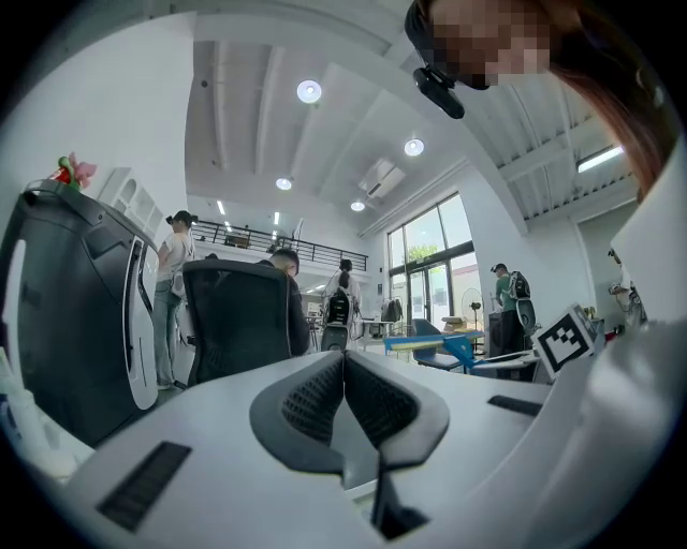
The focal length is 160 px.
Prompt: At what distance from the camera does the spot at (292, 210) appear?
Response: 6546 mm

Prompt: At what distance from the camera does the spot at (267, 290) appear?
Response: 523 mm

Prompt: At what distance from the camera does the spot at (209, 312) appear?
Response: 547 mm

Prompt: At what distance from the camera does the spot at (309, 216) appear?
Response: 6907 mm

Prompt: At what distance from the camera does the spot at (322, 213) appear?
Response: 7177 mm

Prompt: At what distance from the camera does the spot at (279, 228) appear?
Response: 6724 mm

